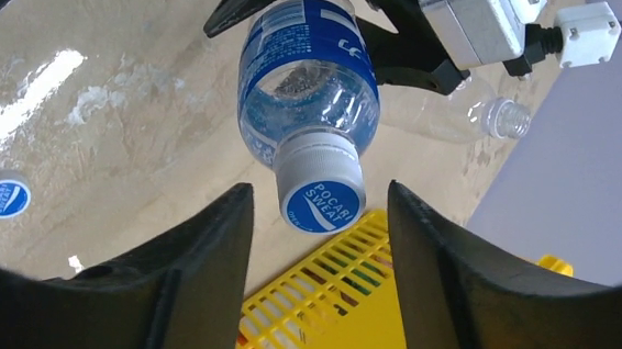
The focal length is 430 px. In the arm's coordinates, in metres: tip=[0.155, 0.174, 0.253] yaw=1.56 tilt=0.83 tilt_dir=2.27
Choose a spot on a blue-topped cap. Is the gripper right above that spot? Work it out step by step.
Blue-topped cap: at (320, 195)
Going straight down, the gripper lands at: (318, 192)
Offset right in the image ≈ -0.002 m
Offset up in the image ≈ 0.001 m
Image right, in the arm's axes = (cos(yaw), sin(yaw)) = (cos(1.56), sin(1.56)) = (0.011, 1.000)
Image up, in the arm's axes = (-sin(yaw), cos(yaw)) = (-1.000, 0.011)
Move = offset right × image right + offset up × image up = -0.002 × (0.011, 1.000) + 0.001 × (-1.000, 0.011) = (-0.001, -0.002) m
New position = tip + move = (0.155, 0.174) + (-0.001, -0.002) = (0.154, 0.172) m
Distance to move = √((-0.001)² + (-0.002)²) = 0.002 m
Lined up (within 0.02 m)? 0.002 < 0.02, so yes
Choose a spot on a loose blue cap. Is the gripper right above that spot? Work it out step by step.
Loose blue cap: at (6, 198)
Going straight down, the gripper lands at: (318, 192)
Offset right in the image ≈ -0.085 m
Offset up in the image ≈ -0.073 m
Image right, in the arm's axes = (cos(yaw), sin(yaw)) = (cos(1.56), sin(1.56)) = (0.011, 1.000)
Image up, in the arm's axes = (-sin(yaw), cos(yaw)) = (-1.000, 0.011)
Move = offset right × image right + offset up × image up = -0.085 × (0.011, 1.000) + (-0.073) × (-1.000, 0.011) = (0.072, -0.086) m
New position = tip + move = (0.155, 0.174) + (0.072, -0.086) = (0.227, 0.088) m
Distance to move = √(0.072² + (-0.086)²) = 0.112 m
Lined up (within 0.02 m)? 0.112 ≥ 0.02, so no
